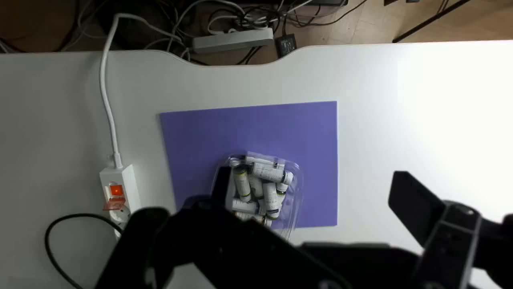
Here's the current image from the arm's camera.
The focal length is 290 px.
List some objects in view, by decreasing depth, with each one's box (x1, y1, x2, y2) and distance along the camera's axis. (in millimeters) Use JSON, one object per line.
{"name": "black power adapter", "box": [275, 34, 297, 59], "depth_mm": 1366}
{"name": "white power strip", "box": [192, 28, 274, 54], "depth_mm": 1316}
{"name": "clear plastic container", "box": [220, 152, 303, 240], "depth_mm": 603}
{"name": "small white bottle", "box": [248, 175, 265, 216], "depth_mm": 556}
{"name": "small white bottle", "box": [263, 181, 280, 219], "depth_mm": 555}
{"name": "purple foam sheet", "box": [160, 102, 338, 228], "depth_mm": 553}
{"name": "white power adapter", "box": [100, 165, 141, 227], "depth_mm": 553}
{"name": "small white bottle", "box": [244, 155, 285, 170], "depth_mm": 547}
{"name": "small white bottle", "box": [233, 165, 251, 202], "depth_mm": 529}
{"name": "small white bottle", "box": [250, 163, 293, 185], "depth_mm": 527}

